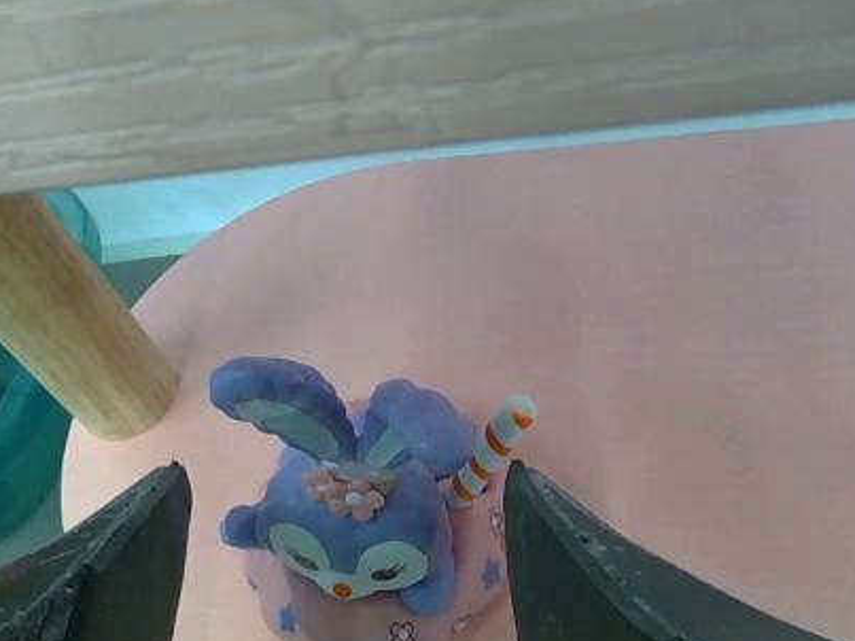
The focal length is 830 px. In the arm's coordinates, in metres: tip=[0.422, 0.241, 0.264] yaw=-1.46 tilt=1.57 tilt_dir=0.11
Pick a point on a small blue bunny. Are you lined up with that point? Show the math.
Small blue bunny: pixel (353, 514)
Where the gripper would land if lowered vertically: (348, 484)
Gap right in the picture ~ 0.002 m
Gap up in the picture ~ -0.008 m
Picture right, in the arm's axes = (cos(yaw), sin(yaw)) = (cos(-1.46), sin(-1.46)) = (0.111, -0.994)
Picture up, in the arm's axes = (-sin(yaw), cos(yaw)) = (0.994, 0.111)
Move = gap right * picture right + gap up * picture up = 0.002 * (0.111, -0.994) + (-0.008) * (0.994, 0.111) = (-0.008, -0.003) m
Target = tip + move = (0.422, 0.241) + (-0.008, -0.003) = (0.414, 0.238) m
Distance to move = sqrt((-0.008)**2 + (-0.003)**2) = 0.009 m
Lined up (within 0.02 m)? 0.009 < 0.02, so yes
